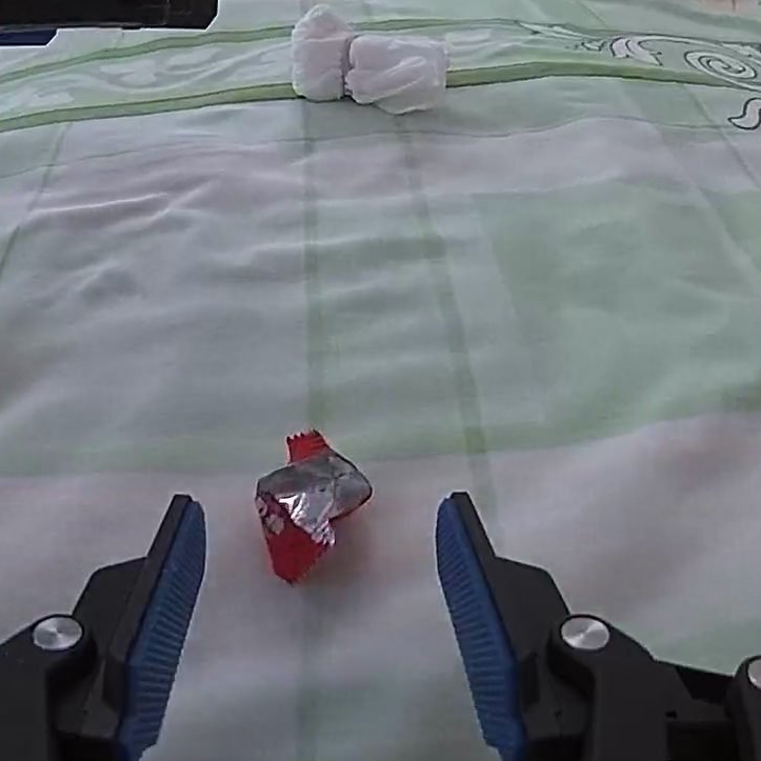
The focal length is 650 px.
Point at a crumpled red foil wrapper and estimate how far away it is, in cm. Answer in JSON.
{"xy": [309, 505], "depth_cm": 14.6}
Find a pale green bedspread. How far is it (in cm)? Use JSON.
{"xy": [636, 316], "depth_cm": 19.6}
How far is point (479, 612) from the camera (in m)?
0.089
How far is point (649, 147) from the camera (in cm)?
26.5
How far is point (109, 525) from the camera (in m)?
0.162
